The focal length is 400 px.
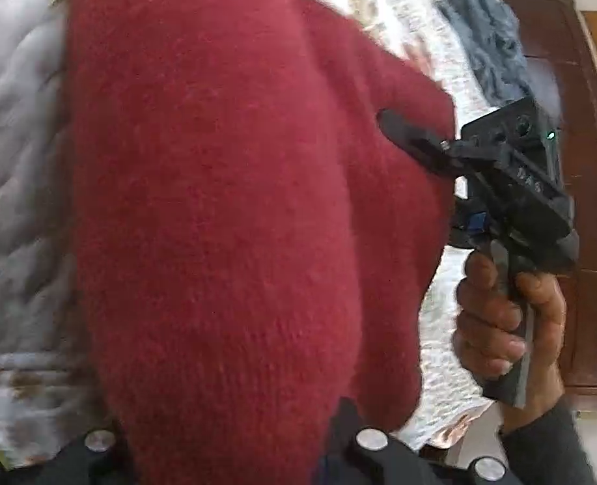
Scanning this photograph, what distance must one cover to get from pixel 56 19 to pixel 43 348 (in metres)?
0.110

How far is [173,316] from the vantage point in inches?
3.32

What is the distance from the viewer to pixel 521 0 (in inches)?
54.43

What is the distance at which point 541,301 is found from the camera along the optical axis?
0.791ft

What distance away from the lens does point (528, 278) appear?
23.8 cm

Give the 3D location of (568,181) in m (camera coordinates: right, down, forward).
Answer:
(1.007, -0.240, 1.229)

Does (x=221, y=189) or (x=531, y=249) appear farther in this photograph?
(x=531, y=249)

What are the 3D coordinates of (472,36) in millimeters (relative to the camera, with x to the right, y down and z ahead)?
(489, -557, 913)

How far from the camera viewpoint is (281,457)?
80 mm

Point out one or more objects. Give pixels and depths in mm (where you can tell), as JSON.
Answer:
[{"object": "dark wooden headboard", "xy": [579, 168]}, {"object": "blue-grey cloth", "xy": [487, 25], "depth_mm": 956}, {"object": "dark red knitted garment", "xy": [221, 207], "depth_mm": 91}]

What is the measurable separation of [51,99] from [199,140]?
0.057 m

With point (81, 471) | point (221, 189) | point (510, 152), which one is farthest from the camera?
point (510, 152)

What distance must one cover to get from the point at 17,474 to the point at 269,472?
0.193 feet

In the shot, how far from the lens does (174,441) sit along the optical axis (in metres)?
0.078

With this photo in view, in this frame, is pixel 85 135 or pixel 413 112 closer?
pixel 85 135

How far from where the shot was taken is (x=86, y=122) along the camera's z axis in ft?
0.309

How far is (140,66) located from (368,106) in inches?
5.15

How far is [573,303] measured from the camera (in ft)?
3.788
